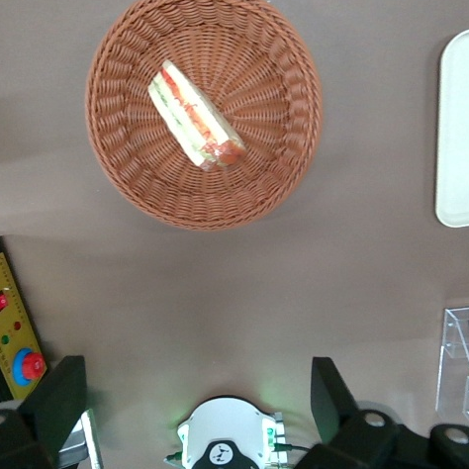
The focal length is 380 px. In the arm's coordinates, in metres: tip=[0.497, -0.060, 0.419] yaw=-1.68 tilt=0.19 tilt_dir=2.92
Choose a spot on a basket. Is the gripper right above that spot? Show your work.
Basket: pixel (237, 48)
Spot straight below the gripper: (225, 175)
Gap right in the image: about 0.017 m
Gap up in the image: about 0.162 m
Image right, in the arm's axes = (cos(yaw), sin(yaw)) = (cos(-1.68), sin(-1.68)) = (-0.109, -0.994)
Image up, in the arm's axes = (-sin(yaw), cos(yaw)) = (0.994, -0.109)
Move = gap right * image right + gap up * image up = 0.017 * (-0.109, -0.994) + 0.162 * (0.994, -0.109) = (0.159, -0.035) m
Goal = tip + move = (0.497, -0.060) + (0.159, -0.035) = (0.656, -0.095) m
Length of the move = sqrt(0.159^2 + (-0.035)^2) = 0.163 m
Lined up (within 0.02 m)? 0.163 >= 0.02, so no
